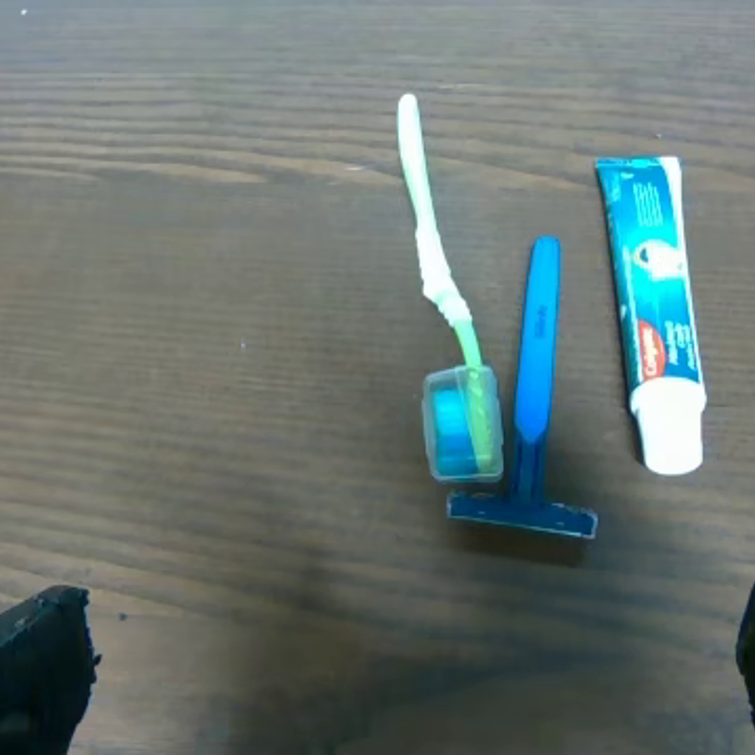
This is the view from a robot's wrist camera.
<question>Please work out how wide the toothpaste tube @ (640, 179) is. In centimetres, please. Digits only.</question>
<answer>2.1</answer>
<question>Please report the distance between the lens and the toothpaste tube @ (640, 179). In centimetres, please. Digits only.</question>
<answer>25.5</answer>
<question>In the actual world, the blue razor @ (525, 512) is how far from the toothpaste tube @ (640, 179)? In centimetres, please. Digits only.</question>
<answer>14.0</answer>
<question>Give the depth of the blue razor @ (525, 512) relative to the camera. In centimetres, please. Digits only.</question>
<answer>19.5</answer>
